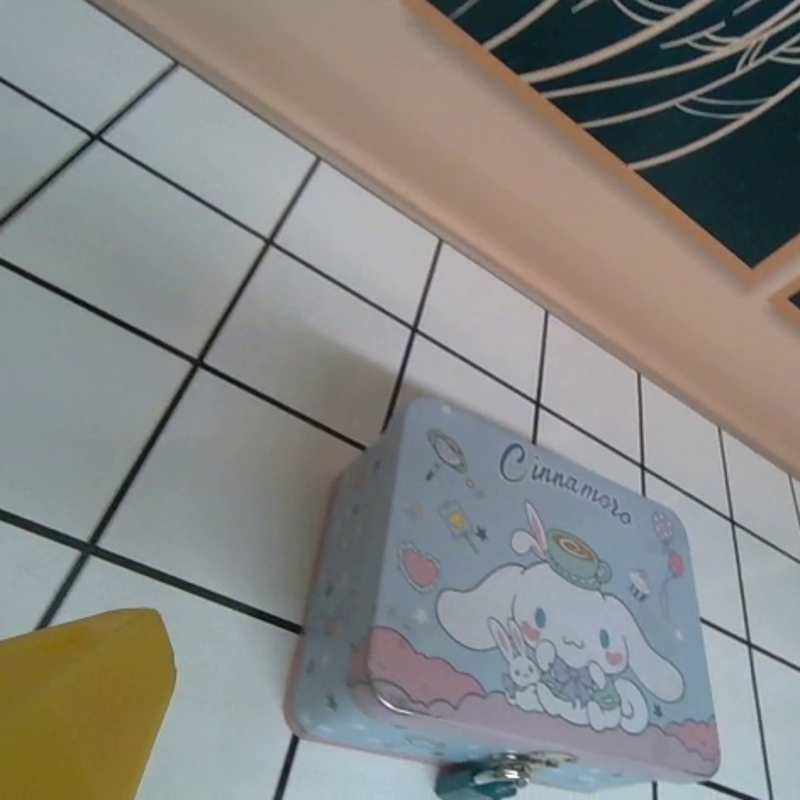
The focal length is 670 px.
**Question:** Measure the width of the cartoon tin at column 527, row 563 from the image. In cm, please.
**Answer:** Around 18.3 centimeters.

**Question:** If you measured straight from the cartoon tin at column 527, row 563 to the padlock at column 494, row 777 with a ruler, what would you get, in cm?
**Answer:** Around 8.3 centimeters.

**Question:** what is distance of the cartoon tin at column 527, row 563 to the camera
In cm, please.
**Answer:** Around 27.6 centimeters.

